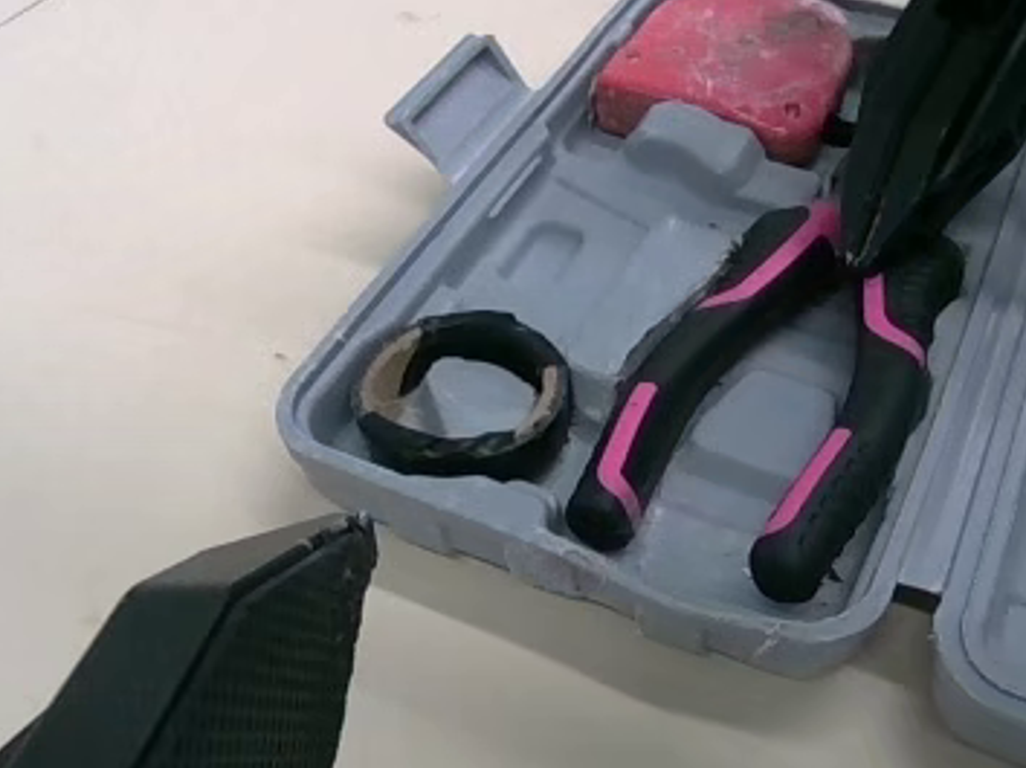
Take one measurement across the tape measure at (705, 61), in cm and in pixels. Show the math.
Actual span ≈ 6.0 cm
Edge pixels: (620, 47), (845, 85)
Span in pixels = √((845 − 620)² + (85 − 47)²) = 228 px
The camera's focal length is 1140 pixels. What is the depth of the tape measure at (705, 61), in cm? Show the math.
Depth = focal length × actual span ÷ span in pixels = 1140 × 6.0 ÷ 228 = 30.0 cm
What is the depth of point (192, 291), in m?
0.267
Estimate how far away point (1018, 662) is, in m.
0.185
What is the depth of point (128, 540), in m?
0.220
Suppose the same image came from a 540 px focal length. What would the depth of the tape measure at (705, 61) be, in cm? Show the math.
Depth = focal length × actual span ÷ span in pixels = 540 × 6.0 ÷ 228 = 14.2 cm
